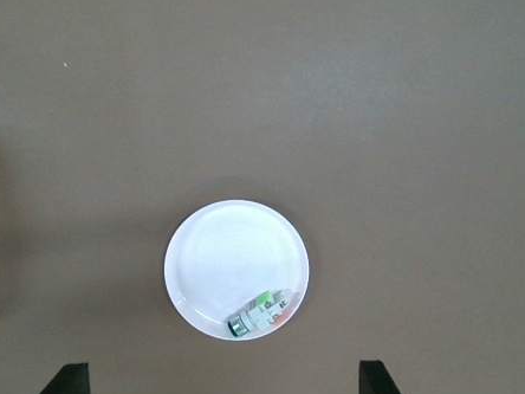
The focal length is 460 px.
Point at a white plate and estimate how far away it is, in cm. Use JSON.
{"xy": [234, 250], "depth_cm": 59.4}
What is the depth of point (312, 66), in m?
0.57
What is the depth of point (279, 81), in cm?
56.8
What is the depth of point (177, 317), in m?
0.61
